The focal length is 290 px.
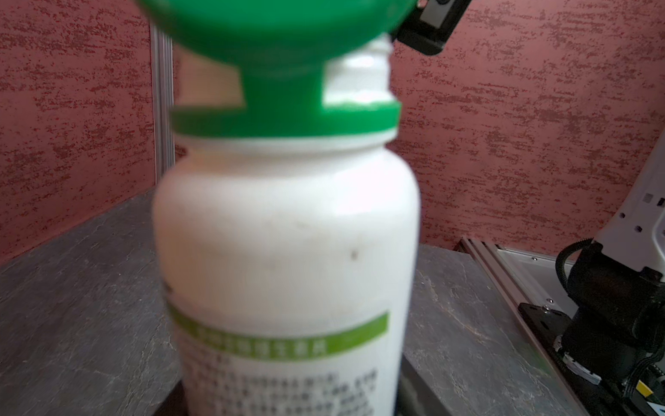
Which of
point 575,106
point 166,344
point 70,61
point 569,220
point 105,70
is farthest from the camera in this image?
point 569,220

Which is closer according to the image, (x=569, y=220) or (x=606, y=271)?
(x=606, y=271)

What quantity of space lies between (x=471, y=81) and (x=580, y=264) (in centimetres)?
36.5

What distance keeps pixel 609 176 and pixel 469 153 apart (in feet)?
0.87

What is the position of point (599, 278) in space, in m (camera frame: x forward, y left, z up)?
(0.352, -0.285, -0.070)

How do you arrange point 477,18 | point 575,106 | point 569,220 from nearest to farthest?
point 477,18 < point 575,106 < point 569,220

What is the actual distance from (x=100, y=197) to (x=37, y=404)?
1.272 ft

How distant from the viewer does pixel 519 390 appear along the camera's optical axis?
0.36 metres

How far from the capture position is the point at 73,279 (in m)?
0.34

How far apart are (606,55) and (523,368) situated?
0.53 meters

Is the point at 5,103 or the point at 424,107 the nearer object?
the point at 5,103

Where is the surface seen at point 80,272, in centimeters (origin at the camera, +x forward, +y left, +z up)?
(35.7, 34.1, -8.1)

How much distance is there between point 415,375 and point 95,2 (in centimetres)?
63.7

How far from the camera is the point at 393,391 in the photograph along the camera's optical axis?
0.07 metres

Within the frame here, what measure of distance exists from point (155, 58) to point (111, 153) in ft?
0.72

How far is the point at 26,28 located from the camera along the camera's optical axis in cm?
32.8

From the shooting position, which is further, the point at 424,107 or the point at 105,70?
the point at 424,107

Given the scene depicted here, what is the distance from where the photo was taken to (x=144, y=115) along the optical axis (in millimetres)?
585

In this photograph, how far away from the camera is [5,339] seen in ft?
0.85

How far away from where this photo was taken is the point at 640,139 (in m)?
0.61

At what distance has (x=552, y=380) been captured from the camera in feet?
1.27

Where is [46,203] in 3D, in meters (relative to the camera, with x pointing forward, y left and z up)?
(0.404, 0.448, 0.007)

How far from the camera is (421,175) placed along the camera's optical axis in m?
0.66
